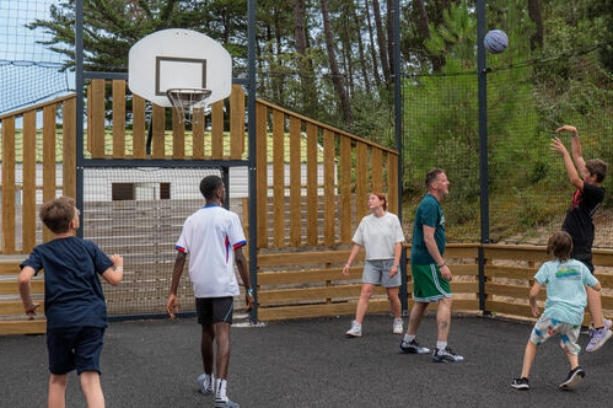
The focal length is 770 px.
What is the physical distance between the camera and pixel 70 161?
942 cm

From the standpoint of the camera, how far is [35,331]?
908 cm

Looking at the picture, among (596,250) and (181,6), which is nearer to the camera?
(596,250)

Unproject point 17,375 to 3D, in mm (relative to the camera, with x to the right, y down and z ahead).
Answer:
(-2434, 1447, 6757)

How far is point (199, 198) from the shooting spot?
36.3 ft

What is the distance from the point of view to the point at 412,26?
2373 centimetres

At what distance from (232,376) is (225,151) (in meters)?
4.12

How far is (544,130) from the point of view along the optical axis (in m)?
11.9

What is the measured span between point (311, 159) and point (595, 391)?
17.1 ft

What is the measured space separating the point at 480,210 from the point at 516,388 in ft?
15.2

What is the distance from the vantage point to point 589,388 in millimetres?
5593

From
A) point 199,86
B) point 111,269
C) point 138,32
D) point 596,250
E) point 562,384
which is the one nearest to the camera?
point 111,269

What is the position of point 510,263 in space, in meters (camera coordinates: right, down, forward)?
(2.61, 0.76, 9.73)

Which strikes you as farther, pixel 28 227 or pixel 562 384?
pixel 28 227

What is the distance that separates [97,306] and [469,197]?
7.98 meters

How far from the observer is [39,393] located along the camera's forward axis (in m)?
6.01

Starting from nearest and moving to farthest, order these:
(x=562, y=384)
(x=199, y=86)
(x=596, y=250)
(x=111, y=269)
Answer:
(x=111, y=269) → (x=562, y=384) → (x=596, y=250) → (x=199, y=86)

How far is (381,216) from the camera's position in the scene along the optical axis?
27.3ft

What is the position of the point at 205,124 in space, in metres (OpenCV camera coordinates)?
(-1.29, -1.02, 10.02)

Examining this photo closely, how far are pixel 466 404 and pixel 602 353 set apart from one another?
2353 millimetres

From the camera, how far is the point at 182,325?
9.64 metres

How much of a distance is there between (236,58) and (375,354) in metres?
14.9

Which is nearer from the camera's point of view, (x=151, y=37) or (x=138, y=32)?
(x=151, y=37)
